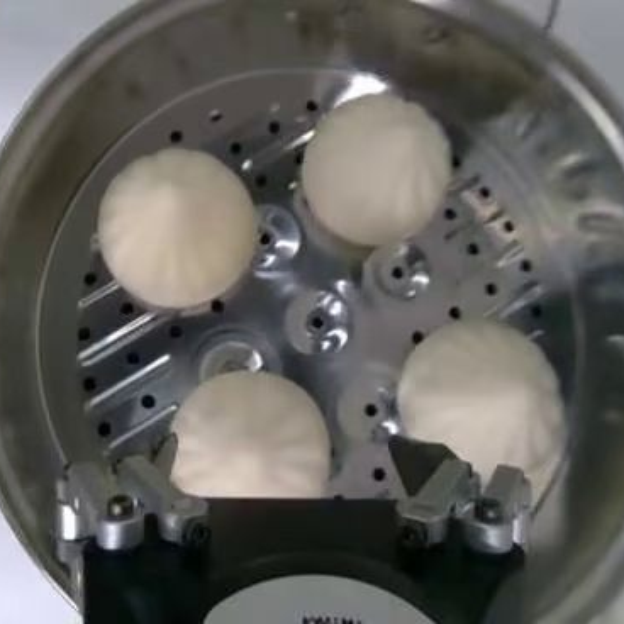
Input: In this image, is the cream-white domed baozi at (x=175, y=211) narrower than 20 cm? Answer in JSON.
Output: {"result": true}
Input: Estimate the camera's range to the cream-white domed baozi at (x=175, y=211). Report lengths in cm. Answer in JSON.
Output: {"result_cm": 24.5}
